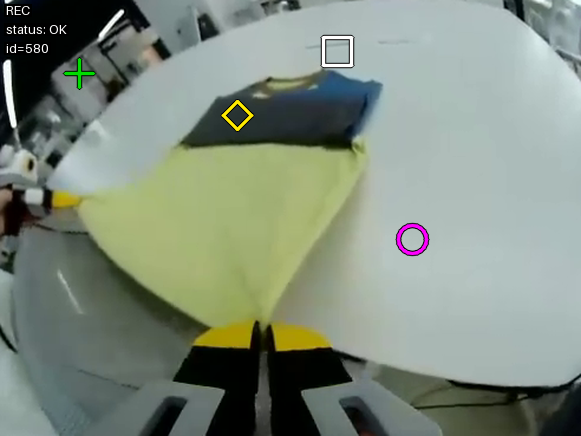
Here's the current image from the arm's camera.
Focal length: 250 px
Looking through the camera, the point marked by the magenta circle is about 0.198 meters away.
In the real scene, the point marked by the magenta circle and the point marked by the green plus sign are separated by 7.906 meters, point to point.
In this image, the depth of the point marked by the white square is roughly 0.456 meters.
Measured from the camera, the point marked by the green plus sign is 4.082 meters away.
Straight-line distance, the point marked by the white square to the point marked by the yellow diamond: 0.286 meters.
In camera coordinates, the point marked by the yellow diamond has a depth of 0.376 meters.
